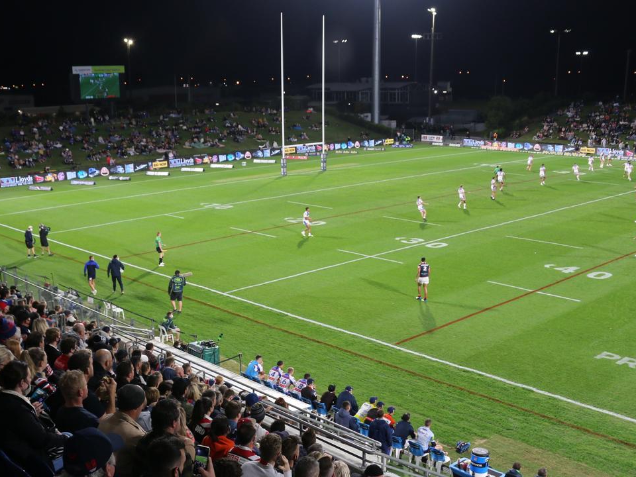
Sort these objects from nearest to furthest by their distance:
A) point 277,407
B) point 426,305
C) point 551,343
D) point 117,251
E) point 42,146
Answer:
point 277,407
point 551,343
point 426,305
point 117,251
point 42,146

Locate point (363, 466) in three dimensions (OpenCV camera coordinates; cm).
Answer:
(62, 312, 956)

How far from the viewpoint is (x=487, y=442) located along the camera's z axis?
1469 cm

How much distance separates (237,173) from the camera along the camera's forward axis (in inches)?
2376

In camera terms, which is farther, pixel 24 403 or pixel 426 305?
pixel 426 305

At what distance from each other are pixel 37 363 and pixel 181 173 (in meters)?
55.1

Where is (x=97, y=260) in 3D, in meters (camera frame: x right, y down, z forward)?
(-9.62, 0.97, 29.90)

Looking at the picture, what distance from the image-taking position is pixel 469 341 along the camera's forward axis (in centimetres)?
2043

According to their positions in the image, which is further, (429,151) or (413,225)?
(429,151)

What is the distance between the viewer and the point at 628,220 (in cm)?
3801

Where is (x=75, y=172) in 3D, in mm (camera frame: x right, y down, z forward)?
(-20425, -5562, 57851)

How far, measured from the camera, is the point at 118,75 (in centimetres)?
7395

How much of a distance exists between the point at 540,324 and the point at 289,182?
33776 mm

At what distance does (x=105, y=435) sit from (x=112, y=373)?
340cm

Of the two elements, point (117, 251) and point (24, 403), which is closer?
point (24, 403)

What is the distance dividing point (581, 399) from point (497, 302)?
7.39m

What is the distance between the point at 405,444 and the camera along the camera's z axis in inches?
513

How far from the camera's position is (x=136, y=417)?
5.87 metres

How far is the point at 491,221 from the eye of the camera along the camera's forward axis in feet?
124

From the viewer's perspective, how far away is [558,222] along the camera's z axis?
1467 inches

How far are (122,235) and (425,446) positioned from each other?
2541 centimetres

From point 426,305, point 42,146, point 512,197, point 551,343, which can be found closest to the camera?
point 551,343

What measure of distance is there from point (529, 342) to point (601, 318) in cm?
329
